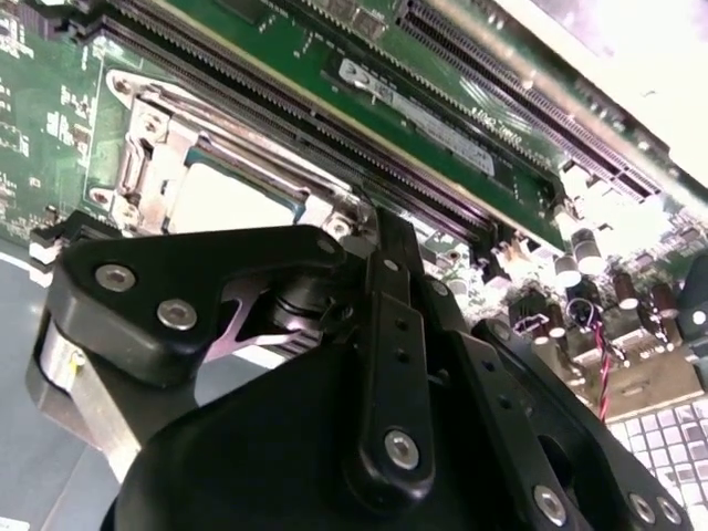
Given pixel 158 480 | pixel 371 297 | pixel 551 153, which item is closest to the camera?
pixel 158 480

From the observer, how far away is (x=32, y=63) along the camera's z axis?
0.133m

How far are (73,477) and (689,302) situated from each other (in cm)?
24.6

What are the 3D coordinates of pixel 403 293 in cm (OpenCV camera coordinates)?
(1.2, 0.7, 10.8)

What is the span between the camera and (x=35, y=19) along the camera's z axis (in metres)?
0.103

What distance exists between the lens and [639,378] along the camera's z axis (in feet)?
0.551

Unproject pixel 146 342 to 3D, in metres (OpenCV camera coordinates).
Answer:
(-0.031, 0.012, 0.066)

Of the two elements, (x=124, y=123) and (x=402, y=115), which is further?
(x=124, y=123)

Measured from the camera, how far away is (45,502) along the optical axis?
0.544 feet

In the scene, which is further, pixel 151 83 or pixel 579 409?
pixel 151 83

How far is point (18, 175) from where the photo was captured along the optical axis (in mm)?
171

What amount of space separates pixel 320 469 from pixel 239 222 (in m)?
0.114

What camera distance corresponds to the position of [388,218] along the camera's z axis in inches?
5.55

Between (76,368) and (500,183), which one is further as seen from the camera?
(500,183)

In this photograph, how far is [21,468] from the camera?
0.167m

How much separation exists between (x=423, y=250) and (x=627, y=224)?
6.9cm

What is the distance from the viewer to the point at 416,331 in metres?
0.091

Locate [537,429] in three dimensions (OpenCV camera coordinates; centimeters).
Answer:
(4.1, 3.7, 9.6)

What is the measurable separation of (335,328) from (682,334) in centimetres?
13.8

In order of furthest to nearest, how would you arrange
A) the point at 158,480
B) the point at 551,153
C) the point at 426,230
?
1. the point at 426,230
2. the point at 551,153
3. the point at 158,480

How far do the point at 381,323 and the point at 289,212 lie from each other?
0.254 ft

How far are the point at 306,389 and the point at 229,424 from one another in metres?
0.015

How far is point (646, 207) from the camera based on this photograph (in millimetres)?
139
